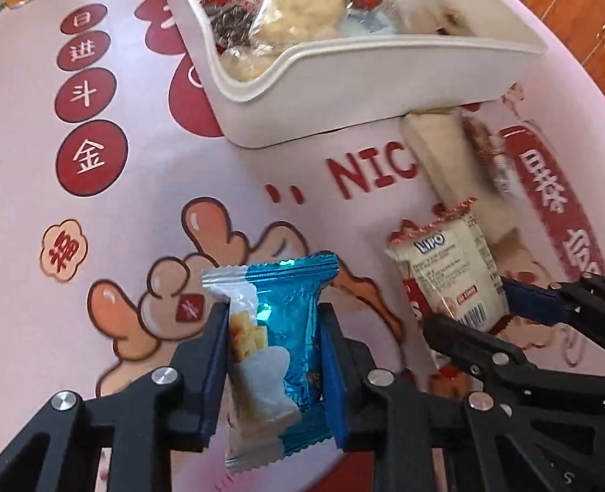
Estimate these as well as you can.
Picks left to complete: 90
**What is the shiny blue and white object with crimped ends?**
It is a sealed snack packet.

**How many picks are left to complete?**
There are 90 picks left to complete.

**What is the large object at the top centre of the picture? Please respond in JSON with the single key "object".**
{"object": "white plastic bin"}

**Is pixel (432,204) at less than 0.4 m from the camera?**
Yes.

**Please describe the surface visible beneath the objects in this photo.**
The surface is pale pink and is printed with cartoon figures and red and white lettering, including Chinese characters.

